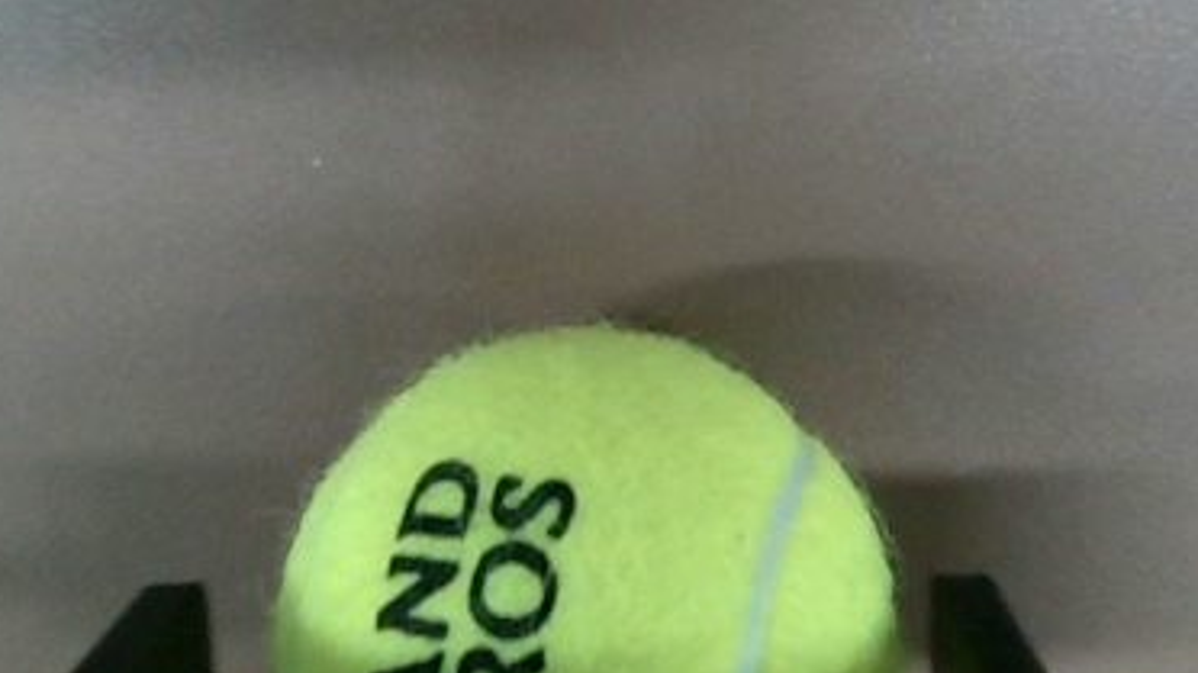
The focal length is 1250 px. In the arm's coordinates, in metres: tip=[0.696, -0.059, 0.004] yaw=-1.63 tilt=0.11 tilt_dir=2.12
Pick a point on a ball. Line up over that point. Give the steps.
Ball: at (587, 613)
Spot straight below the gripper: (572, 606)
Gap right in the image ≈ 0.009 m
Gap up in the image ≈ 0.028 m
Image right, in the arm's axes = (cos(yaw), sin(yaw)) = (cos(-1.63), sin(-1.63)) = (-0.059, -0.998)
Image up, in the arm's axes = (-sin(yaw), cos(yaw)) = (0.998, -0.059)
Move = gap right · image right + gap up · image up = 0.009 · (-0.059, -0.998) + 0.028 · (0.998, -0.059) = (0.027, -0.011) m
New position = tip + move = (0.696, -0.059) + (0.027, -0.011) = (0.723, -0.070) m
Distance to move = √(0.027² + (-0.011)²) = 0.029 m
Lined up already (within 0.02 m)? 0.029 ≥ 0.02, so no
